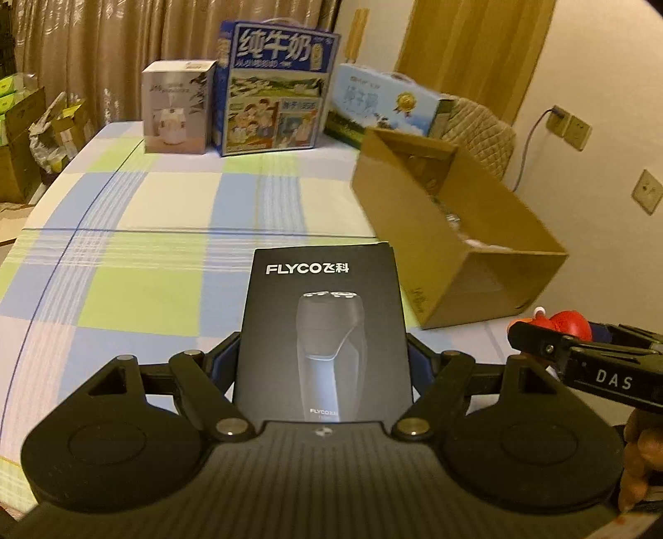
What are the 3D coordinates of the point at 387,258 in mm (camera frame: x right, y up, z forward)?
(33, 2, 161)

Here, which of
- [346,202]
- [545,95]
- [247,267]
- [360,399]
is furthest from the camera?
[545,95]

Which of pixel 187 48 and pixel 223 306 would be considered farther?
pixel 187 48

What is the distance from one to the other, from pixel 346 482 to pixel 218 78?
0.644 meters

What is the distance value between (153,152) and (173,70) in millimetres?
183

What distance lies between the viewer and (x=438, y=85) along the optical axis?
2.490 ft

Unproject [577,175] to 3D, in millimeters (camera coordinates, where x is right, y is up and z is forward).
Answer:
(758, 260, 662)

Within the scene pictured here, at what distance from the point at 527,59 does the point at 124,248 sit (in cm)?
121.7

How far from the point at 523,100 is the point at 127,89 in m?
1.825

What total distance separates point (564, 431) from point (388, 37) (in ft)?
3.317

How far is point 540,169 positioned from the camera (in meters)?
0.806

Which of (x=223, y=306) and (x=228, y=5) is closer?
(x=223, y=306)

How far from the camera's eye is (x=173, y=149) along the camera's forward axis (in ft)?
1.831

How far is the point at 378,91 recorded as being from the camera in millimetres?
637

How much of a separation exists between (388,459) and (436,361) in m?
0.066

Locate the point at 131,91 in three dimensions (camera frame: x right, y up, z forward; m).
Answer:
(-1.017, 0.908, 1.224)

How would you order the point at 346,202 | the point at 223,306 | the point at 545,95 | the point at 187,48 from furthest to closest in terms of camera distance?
the point at 187,48, the point at 545,95, the point at 346,202, the point at 223,306

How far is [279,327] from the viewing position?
13.8 centimetres

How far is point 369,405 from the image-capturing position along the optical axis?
0.373ft

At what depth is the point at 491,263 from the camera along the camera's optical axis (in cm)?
30.0

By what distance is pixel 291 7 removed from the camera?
111.9cm

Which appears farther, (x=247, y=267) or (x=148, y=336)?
(x=247, y=267)

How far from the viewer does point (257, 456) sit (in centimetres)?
5.1
